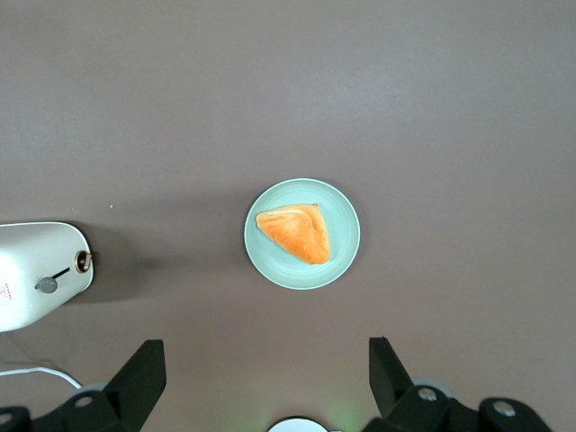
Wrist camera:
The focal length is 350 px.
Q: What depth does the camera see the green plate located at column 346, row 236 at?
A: 612 millimetres.
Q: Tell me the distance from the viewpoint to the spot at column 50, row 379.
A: 688 millimetres.
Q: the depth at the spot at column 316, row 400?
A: 694 millimetres.
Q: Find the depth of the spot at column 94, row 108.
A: 581 millimetres.
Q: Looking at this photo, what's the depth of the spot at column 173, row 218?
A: 618 millimetres.
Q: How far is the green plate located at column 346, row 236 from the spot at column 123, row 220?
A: 400 millimetres.
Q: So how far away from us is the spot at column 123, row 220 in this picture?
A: 620 millimetres.
